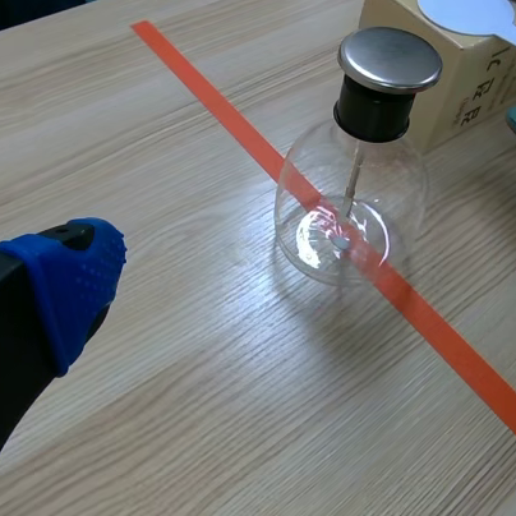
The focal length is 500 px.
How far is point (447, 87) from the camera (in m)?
0.358
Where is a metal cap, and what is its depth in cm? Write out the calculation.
Pixel: (386, 59)
Edges: (340, 48), (440, 73)
Size in pixels = sqrt((440 - 340)**2 + (73 - 48)**2) = 103 px
Real size ~ 4.7 cm
Depth = focal length * real size / size in pixels = 500 * 4.7 / 103 = 22.8 cm
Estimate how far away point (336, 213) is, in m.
0.289
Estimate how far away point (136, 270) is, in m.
0.336
